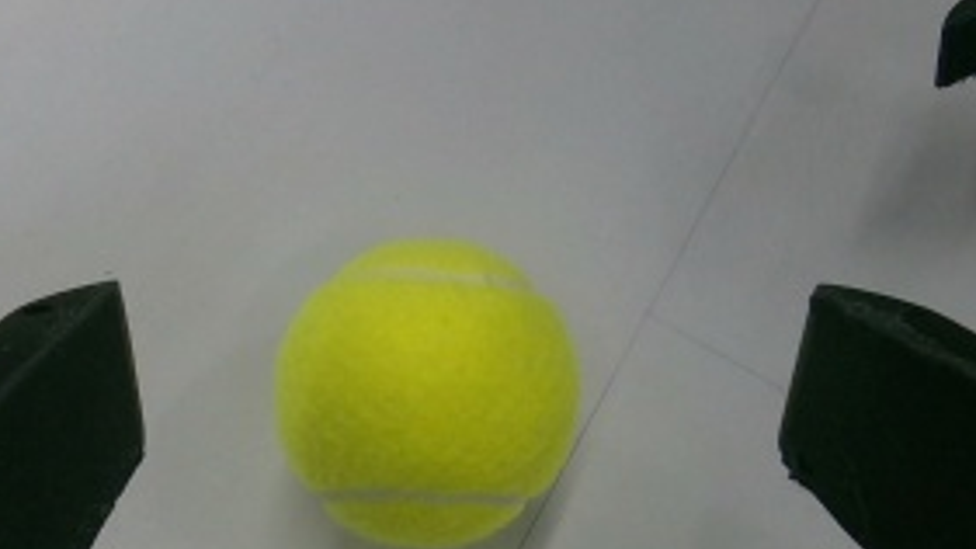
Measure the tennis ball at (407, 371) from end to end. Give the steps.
Actual span ≈ 5.9 cm
Endpoints: (327, 281), (523, 502)
Span in pixels = √((523 − 327)² + (502 − 281)²) = 295 px
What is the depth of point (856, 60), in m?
0.28
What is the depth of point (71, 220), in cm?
21.8
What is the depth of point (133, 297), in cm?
20.9
